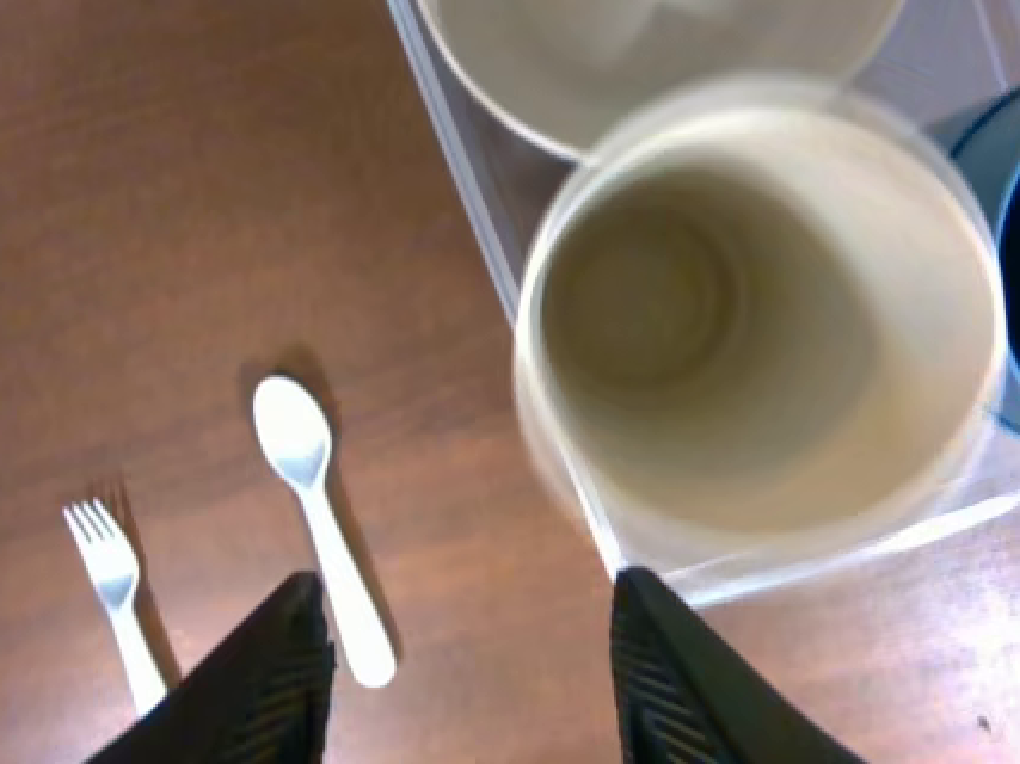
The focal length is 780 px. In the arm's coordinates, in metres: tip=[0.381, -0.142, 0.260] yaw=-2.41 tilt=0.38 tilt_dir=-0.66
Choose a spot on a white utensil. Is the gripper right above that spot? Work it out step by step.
White utensil: pixel (287, 409)
Where the gripper would land: (516, 359)
Gap right in the picture ≈ -0.108 m
Gap up in the picture ≈ -0.024 m
Picture right, in the arm's axes = (cos(yaw), sin(yaw)) = (cos(-2.41), sin(-2.41)) = (-0.744, -0.668)
Picture up, in the arm's axes = (-sin(yaw), cos(yaw)) = (0.668, -0.744)
Move = gap right * picture right + gap up * picture up = -0.108 * (-0.744, -0.668) + (-0.024) * (0.668, -0.744) = (0.064, 0.090) m
Goal = tip + move = (0.381, -0.142) + (0.064, 0.090) = (0.445, -0.052) m
Distance to move = sqrt(0.064^2 + 0.090^2) = 0.110 m
Lined up (within 0.02 m)? 0.110 >= 0.02, so no
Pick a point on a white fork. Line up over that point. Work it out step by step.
White fork: pixel (106, 550)
Where the gripper would land: (516, 359)
Gap right in the picture ≈ -0.204 m
Gap up in the picture ≈ -0.098 m
Picture right, in the arm's axes = (cos(yaw), sin(yaw)) = (cos(-2.41), sin(-2.41)) = (-0.744, -0.668)
Picture up, in the arm's axes = (-sin(yaw), cos(yaw)) = (0.668, -0.744)
Move = gap right * picture right + gap up * picture up = -0.204 * (-0.744, -0.668) + (-0.098) * (0.668, -0.744) = (0.086, 0.209) m
Goal = tip + move = (0.381, -0.142) + (0.086, 0.209) = (0.467, 0.067) m
Distance to move = sqrt(0.086^2 + 0.209^2) = 0.226 m
Lined up before moving (within 0.02 m)? 0.226 >= 0.02, so no
